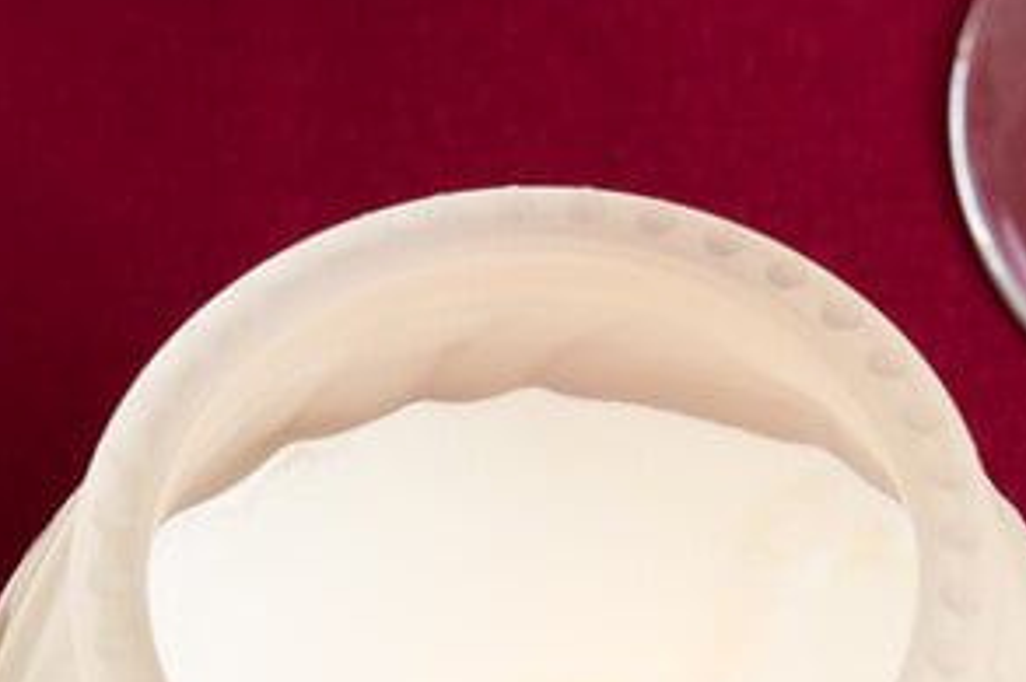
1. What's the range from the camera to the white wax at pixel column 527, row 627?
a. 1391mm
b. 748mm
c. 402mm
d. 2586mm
c
